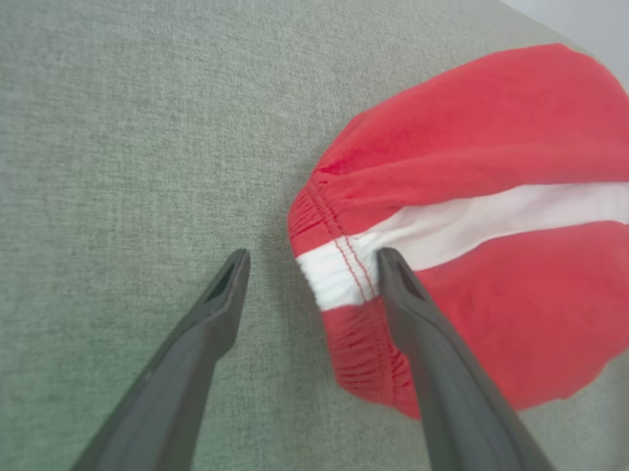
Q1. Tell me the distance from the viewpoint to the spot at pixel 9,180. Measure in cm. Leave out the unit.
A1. 10

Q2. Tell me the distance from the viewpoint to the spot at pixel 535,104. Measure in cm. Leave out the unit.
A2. 16

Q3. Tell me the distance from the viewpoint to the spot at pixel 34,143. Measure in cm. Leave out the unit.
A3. 10

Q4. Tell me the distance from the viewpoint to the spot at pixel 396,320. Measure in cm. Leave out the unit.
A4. 8

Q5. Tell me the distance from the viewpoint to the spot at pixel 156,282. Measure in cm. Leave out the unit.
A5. 11

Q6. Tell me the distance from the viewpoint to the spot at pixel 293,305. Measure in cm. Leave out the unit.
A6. 12

